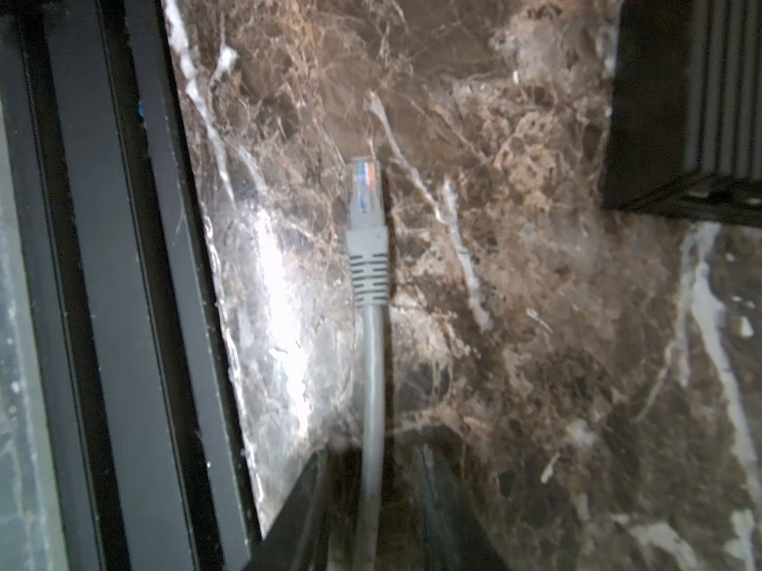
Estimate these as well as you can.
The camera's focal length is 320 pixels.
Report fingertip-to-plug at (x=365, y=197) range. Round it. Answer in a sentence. Distance from the claw tips to the plug at (x=365, y=197) is estimated at 7 cm.
